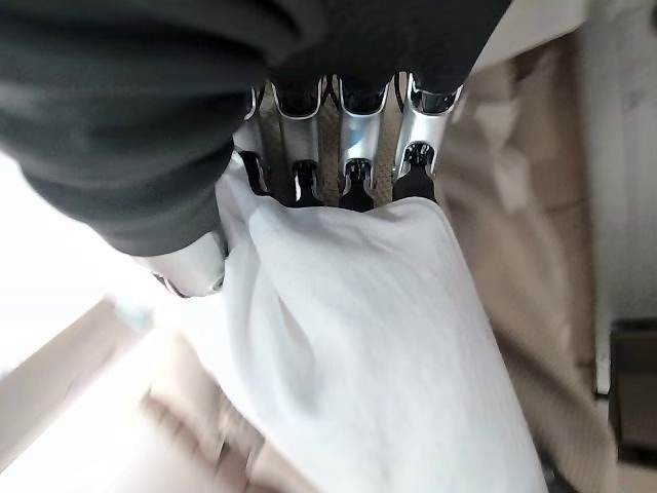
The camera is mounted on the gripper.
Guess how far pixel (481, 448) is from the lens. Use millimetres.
The z-distance from the camera to pixel (481, 448) is 85 millimetres.
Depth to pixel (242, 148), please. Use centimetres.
The camera is separated from pixel (242, 148) by 10.4 centimetres.
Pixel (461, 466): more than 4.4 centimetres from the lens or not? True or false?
true
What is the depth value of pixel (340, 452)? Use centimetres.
The camera sees pixel (340, 452) at a depth of 8.5 centimetres.
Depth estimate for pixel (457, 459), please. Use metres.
The distance between the lens and pixel (457, 459) is 0.084 metres.
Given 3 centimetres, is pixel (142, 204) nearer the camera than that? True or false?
false
